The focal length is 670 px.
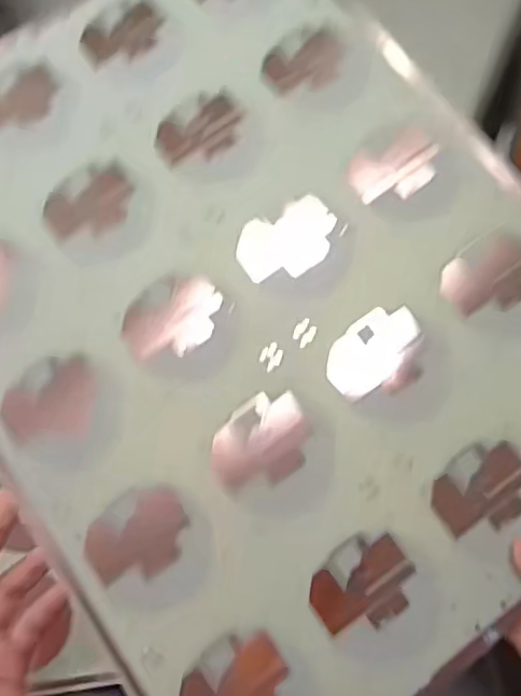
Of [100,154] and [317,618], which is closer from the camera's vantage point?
[317,618]

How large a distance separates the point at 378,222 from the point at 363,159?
4.1 centimetres

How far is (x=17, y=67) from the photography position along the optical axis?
16.49 inches

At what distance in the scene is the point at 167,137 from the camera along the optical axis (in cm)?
40.2

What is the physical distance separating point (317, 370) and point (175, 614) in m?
0.14

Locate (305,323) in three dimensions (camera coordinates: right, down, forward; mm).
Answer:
(26, -14, 369)

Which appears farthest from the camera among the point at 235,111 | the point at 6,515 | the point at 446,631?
the point at 235,111

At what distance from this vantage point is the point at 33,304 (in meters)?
0.39

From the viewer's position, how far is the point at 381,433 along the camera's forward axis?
0.36m

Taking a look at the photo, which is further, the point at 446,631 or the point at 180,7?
the point at 180,7

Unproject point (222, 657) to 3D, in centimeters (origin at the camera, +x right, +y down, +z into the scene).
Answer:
(-1.8, 15.3, 33.9)

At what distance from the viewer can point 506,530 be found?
34.3 cm

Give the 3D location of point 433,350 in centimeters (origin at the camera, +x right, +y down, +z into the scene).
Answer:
(9.6, 0.1, 36.2)

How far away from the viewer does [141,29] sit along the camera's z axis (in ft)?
1.38

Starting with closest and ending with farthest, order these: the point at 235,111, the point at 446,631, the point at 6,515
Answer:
the point at 446,631 → the point at 6,515 → the point at 235,111

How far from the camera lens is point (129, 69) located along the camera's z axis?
41.5cm

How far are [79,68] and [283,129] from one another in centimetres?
13.6

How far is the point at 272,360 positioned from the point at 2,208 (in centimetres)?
18.8

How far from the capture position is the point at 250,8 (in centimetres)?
41.7

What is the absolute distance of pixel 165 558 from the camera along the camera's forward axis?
1.150ft

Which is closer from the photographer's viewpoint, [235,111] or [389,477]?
[389,477]

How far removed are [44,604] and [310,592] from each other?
15.1cm

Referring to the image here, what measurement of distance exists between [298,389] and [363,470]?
0.06 metres
